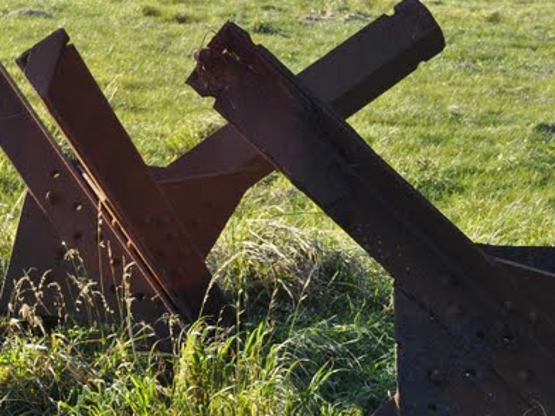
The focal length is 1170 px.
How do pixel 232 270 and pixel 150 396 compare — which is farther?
pixel 232 270

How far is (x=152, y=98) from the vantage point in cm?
1115

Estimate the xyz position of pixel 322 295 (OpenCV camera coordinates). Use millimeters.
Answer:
(193, 377, 5074)

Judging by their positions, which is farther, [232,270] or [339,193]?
[232,270]

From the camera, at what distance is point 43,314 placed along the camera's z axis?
4.30 meters

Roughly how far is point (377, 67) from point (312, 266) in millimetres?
1788

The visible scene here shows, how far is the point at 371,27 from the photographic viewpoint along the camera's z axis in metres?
3.46

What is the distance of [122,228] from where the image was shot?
387 centimetres

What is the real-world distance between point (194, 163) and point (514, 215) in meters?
3.34

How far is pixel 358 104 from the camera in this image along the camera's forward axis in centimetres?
359

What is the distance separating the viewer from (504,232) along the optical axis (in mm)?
6380

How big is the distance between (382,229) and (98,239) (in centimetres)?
142

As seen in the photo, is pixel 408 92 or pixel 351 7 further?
pixel 351 7

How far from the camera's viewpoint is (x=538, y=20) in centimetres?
1713

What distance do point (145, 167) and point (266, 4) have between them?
526 inches

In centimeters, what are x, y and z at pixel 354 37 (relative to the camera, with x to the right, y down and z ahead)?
(23, -51, 352)

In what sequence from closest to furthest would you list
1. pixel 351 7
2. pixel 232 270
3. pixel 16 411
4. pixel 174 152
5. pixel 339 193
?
1. pixel 339 193
2. pixel 16 411
3. pixel 232 270
4. pixel 174 152
5. pixel 351 7

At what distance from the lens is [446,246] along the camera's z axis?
114 inches

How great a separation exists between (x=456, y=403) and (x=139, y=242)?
4.26 feet

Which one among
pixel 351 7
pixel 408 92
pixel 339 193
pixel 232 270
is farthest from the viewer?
pixel 351 7

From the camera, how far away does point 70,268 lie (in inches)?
167

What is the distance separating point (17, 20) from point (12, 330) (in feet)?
37.8

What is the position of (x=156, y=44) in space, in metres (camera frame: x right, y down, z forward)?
(-1.37, -1.87, 13.84)
